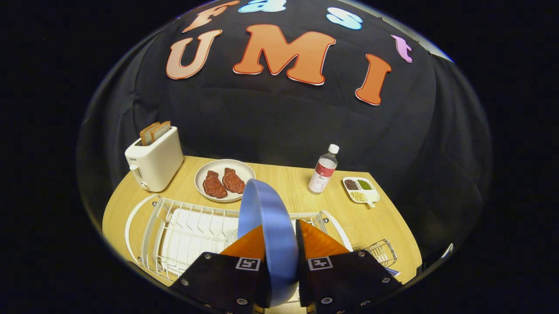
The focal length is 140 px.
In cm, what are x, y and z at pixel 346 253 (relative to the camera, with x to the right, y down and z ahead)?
(4.0, 6.6, 6.6)

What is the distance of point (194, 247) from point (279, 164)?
1.754 ft

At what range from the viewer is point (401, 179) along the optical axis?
69.2 centimetres

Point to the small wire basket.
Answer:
(381, 252)

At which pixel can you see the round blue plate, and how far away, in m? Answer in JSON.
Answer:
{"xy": [267, 218], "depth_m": 0.103}

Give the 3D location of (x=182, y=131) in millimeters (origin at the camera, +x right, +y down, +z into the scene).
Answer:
(-486, -171, 545)

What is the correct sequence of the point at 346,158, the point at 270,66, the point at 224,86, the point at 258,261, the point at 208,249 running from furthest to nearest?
the point at 346,158 → the point at 224,86 → the point at 270,66 → the point at 208,249 → the point at 258,261

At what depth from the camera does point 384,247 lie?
0.877 feet

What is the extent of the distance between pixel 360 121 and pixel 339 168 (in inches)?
11.90

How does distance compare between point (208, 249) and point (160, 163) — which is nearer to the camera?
point (208, 249)

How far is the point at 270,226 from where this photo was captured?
0.10 m

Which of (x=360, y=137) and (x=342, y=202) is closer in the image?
(x=342, y=202)

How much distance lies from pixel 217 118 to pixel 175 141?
8.36 inches

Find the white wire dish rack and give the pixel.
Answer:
(183, 231)

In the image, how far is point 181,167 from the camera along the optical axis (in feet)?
1.43

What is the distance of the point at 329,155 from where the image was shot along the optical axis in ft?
1.30

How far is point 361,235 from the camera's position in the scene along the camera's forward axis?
32.3 centimetres

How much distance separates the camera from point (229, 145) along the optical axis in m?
0.60

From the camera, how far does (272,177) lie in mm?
508

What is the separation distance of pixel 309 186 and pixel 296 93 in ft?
1.28
